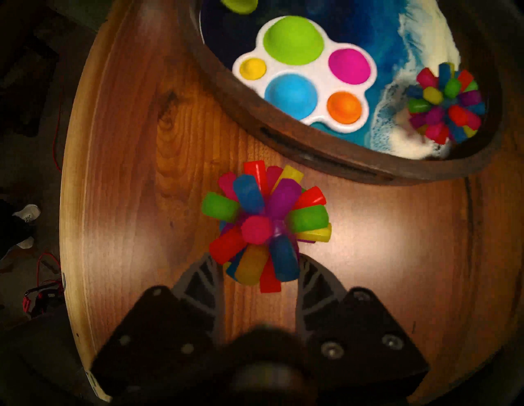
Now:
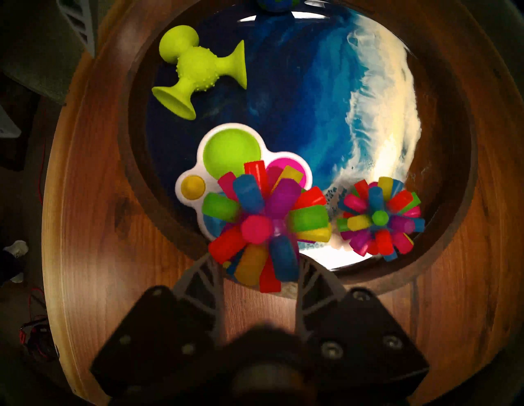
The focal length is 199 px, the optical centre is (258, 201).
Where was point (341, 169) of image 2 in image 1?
[401, 69]
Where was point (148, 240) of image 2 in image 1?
[196, 132]
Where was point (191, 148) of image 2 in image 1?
[249, 37]
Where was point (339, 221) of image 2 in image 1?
[410, 103]
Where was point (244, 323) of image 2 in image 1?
hidden
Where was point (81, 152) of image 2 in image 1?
[122, 54]
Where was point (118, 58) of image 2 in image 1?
out of view
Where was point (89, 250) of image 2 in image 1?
[126, 147]
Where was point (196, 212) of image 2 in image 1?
[256, 93]
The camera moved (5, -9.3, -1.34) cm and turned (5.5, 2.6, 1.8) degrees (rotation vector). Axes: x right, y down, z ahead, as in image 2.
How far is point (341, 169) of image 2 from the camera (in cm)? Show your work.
Same point in image 1: (401, 69)
Lens distortion: too large to triangulate
Depth by eye: about 21.2 cm
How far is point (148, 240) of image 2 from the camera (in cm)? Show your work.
Same point in image 1: (196, 132)
Lens distortion: small
Without the rotation = (196, 132) rotated by (-5.5, -2.6, -1.8) degrees = (186, 154)
Disparity in y = 154 - 240 = -86 px
Pixels from centre = 154 - 201 = -47 px
Depth = (focal length * move down - pixels from centre * move ahead) / disparity = (199 * (-9.3) - (-47) * (-1.34)) / (-86) = (-1850.7 - 62.98) / (-86) = -1913.68 / (-86) = 22.3 cm
